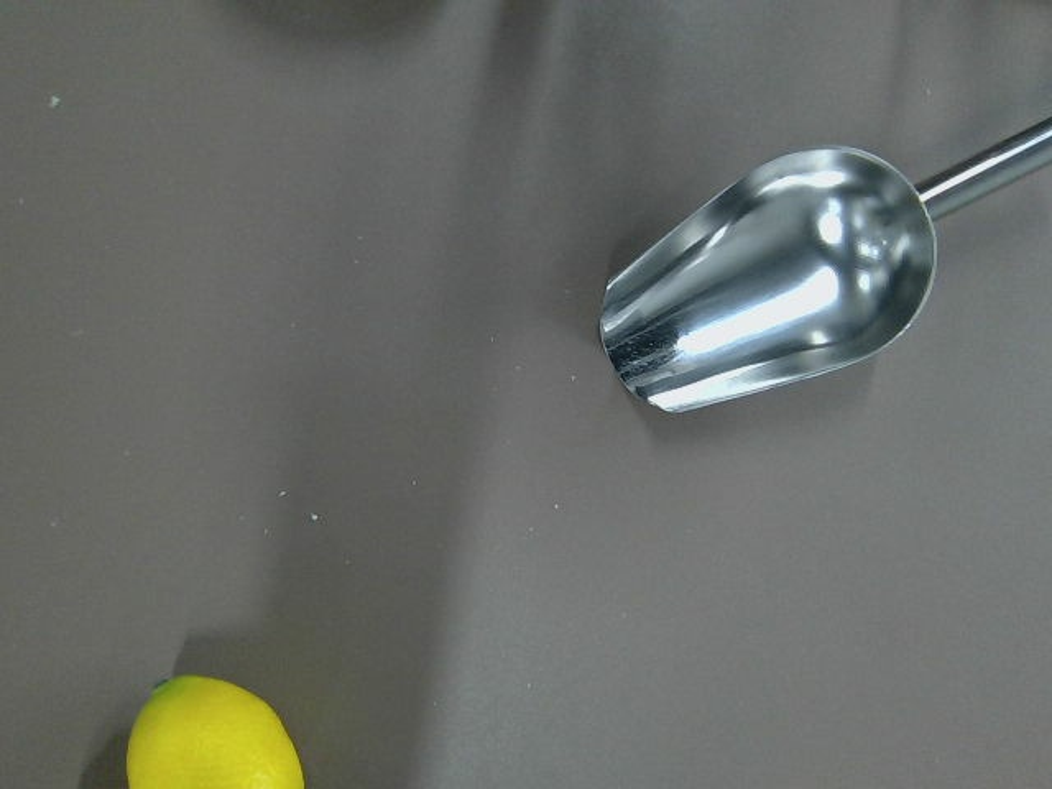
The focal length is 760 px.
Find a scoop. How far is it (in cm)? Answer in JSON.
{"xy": [801, 270], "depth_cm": 34.3}
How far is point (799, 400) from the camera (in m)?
0.37
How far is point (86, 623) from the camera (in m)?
0.37
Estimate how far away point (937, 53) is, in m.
0.37
